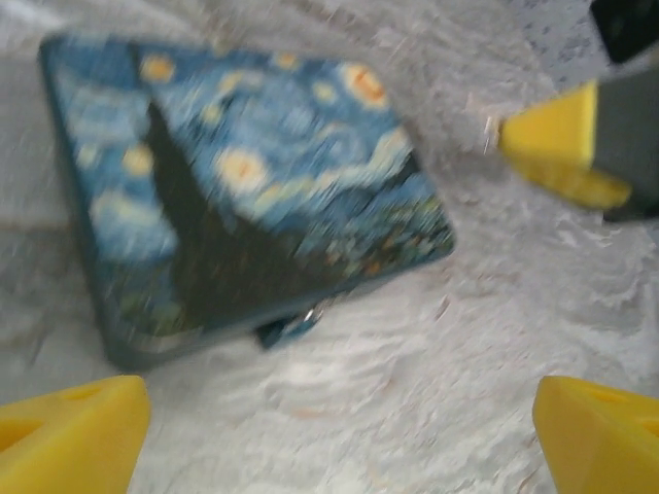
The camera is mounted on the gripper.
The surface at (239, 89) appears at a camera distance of 0.187 m.
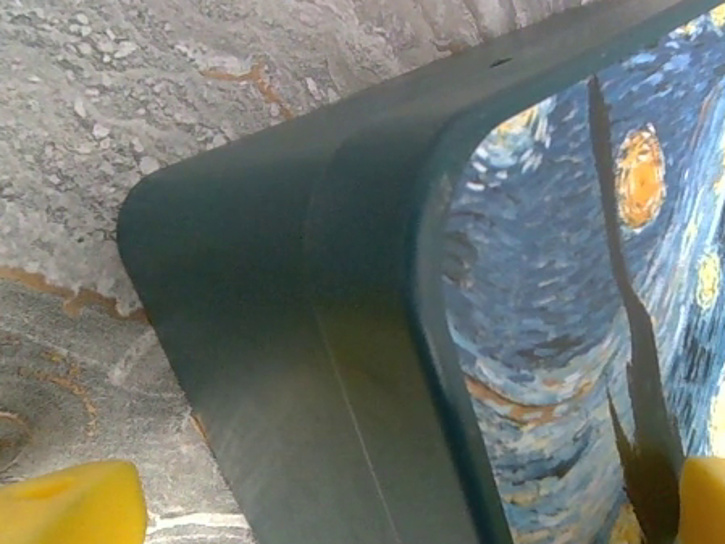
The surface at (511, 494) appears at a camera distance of 0.063 m.
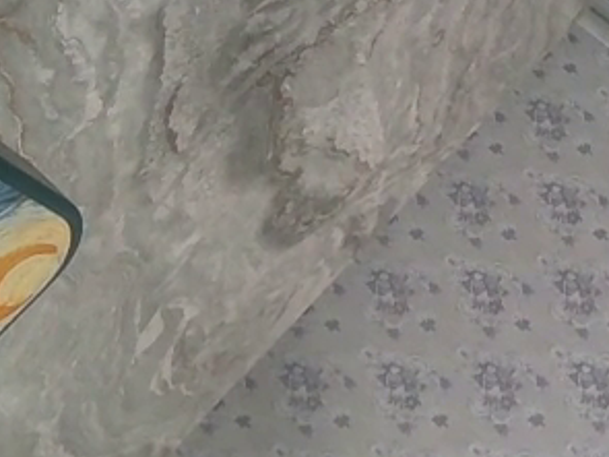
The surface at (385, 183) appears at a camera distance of 0.637 m.
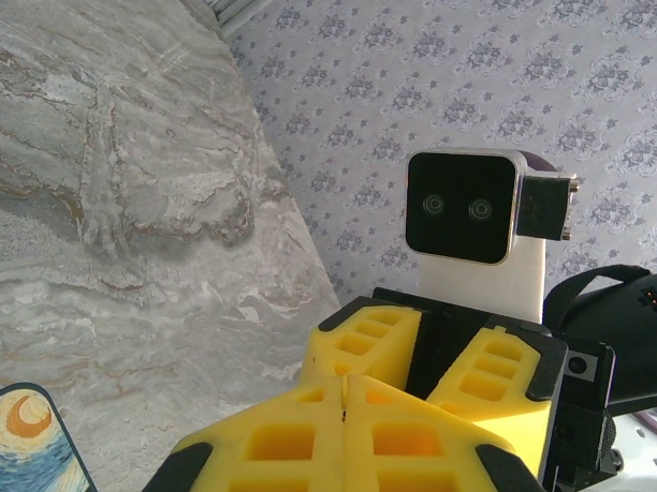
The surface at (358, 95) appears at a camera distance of 0.699 m.
